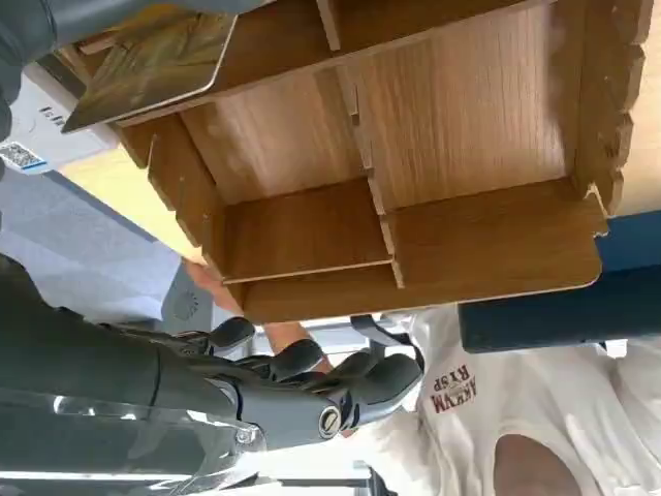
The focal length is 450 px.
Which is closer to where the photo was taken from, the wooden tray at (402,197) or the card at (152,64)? The card.
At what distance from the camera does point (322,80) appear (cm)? About 21.7 centimeters.
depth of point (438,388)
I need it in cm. About 84.6 centimeters.
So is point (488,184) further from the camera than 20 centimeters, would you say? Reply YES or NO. YES.
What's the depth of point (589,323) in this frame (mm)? About 430 millimeters.
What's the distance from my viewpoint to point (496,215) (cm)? About 25.5 centimeters.
